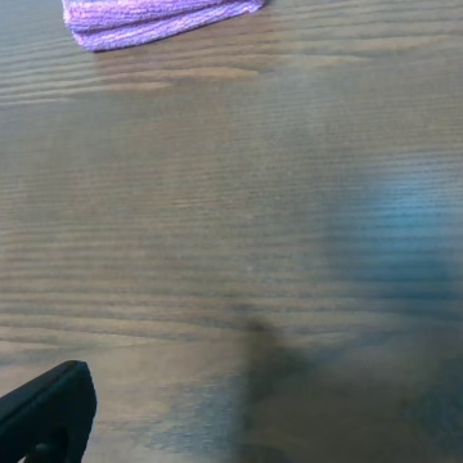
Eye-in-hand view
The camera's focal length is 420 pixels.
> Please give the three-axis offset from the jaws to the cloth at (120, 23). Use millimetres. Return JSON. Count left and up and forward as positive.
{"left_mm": 112, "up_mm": 76, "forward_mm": 266}
